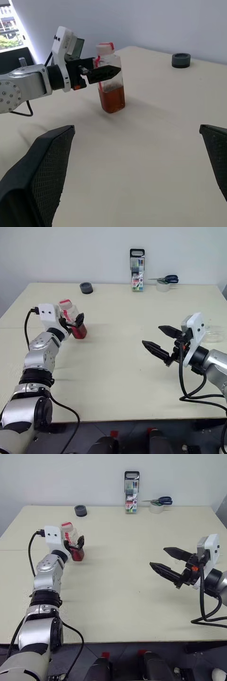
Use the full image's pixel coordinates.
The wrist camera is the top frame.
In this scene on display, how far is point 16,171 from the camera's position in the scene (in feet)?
0.198

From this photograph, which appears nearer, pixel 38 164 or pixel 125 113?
pixel 38 164

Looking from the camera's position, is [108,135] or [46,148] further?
[108,135]

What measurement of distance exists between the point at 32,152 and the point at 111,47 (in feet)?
1.083

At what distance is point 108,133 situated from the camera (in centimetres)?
39.2

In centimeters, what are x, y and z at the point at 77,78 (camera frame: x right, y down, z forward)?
(-7.1, -7.0, 37.3)

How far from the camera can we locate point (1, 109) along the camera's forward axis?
0.311m

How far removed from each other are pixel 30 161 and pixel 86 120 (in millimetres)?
379

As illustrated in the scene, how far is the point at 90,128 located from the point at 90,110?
6.9 cm

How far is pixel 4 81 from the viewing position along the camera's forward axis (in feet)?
0.998

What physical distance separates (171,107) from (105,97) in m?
0.161

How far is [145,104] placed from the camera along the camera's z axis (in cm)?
46.5

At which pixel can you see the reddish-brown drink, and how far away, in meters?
(112, 99), 0.428 meters

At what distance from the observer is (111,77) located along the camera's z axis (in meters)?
0.381

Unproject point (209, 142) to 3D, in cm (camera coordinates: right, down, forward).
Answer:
(4.9, 1.5, 9.2)

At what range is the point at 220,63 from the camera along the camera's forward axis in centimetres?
60.9

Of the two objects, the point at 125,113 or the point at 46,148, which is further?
the point at 125,113

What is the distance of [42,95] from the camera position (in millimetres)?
361
